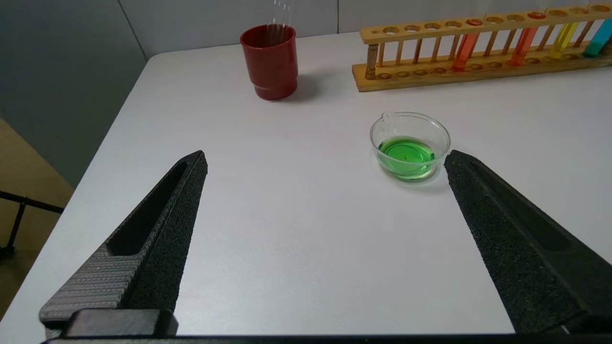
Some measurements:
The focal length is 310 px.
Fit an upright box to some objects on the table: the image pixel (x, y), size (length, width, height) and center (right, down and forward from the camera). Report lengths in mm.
- glass dish: [411, 146], [87, 86, 35], [124, -30, 369] mm

